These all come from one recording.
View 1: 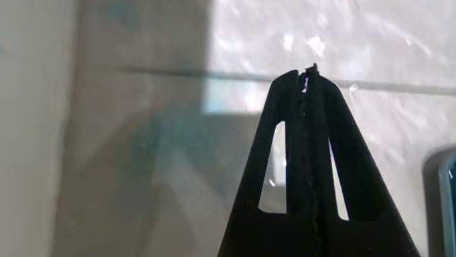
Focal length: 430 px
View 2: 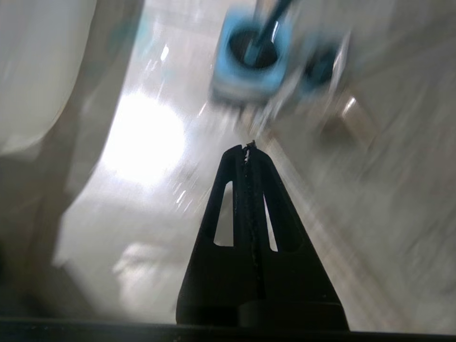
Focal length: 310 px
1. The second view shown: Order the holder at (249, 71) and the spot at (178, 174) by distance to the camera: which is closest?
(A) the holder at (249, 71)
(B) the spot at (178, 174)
(A) the holder at (249, 71)
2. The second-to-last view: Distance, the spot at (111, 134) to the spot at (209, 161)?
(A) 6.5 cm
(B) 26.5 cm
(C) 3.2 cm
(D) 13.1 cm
(A) 6.5 cm
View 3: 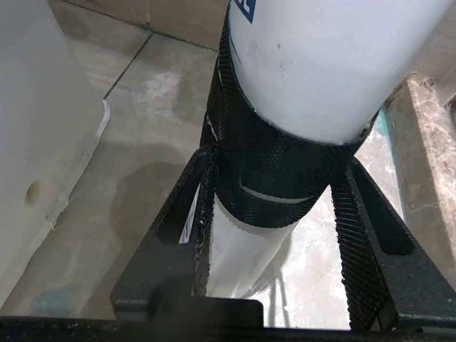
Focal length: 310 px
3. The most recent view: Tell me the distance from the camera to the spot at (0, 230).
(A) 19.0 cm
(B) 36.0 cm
(A) 19.0 cm
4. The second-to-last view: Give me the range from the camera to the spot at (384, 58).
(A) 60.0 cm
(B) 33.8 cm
(A) 60.0 cm
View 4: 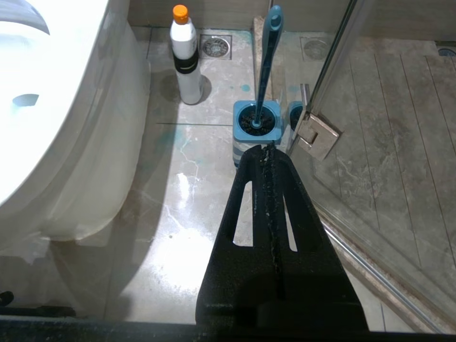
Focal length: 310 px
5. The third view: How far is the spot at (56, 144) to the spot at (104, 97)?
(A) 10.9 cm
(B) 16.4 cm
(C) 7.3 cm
(A) 10.9 cm
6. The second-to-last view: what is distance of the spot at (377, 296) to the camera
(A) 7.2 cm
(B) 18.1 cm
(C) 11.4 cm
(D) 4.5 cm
(A) 7.2 cm
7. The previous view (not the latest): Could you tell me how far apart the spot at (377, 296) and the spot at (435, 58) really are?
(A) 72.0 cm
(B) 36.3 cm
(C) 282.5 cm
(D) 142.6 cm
(B) 36.3 cm
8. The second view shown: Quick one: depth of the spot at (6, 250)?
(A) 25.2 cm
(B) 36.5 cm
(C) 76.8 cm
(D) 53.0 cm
(D) 53.0 cm
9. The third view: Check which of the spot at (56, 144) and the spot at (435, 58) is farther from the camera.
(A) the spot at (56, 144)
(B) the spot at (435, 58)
(B) the spot at (435, 58)
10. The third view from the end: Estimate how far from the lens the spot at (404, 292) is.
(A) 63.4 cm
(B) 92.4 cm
(A) 63.4 cm
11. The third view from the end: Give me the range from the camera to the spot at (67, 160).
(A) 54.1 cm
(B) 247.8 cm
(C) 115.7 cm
(A) 54.1 cm
